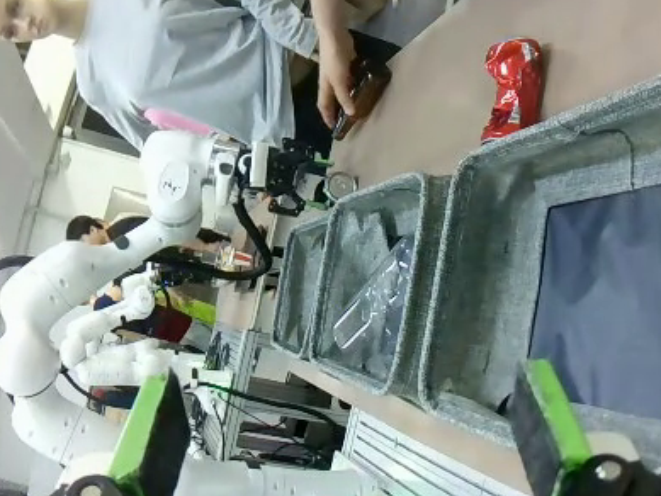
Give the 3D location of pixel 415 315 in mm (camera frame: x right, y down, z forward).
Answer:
(77, 61, 550)

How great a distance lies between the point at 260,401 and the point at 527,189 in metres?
2.02

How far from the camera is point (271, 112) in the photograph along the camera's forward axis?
4.262 feet

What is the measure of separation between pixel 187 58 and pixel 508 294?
95.7 centimetres

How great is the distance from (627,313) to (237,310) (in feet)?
7.84

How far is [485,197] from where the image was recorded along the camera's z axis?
0.53 meters

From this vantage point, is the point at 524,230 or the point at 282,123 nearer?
the point at 524,230

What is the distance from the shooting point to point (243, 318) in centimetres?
250.6

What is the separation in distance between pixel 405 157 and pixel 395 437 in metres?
0.47

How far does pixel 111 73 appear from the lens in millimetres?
1253

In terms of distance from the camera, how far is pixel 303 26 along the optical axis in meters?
1.22

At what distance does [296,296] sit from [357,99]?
1.227 ft

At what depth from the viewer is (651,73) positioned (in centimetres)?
42.5

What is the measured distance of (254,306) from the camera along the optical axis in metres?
2.39

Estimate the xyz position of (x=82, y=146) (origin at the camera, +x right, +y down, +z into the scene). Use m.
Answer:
(-2.271, -0.907, 5.228)

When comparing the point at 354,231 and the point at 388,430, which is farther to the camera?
the point at 388,430

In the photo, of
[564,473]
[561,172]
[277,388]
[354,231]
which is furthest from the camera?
[277,388]

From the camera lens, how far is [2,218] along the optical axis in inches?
173.44

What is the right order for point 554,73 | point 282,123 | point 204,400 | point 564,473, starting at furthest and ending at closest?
point 204,400, point 282,123, point 554,73, point 564,473

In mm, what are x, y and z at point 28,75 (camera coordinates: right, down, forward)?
(-2439, -1363, 4369)

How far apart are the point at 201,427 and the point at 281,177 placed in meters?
1.65

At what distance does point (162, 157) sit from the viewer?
1.05m

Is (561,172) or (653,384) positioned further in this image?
(561,172)
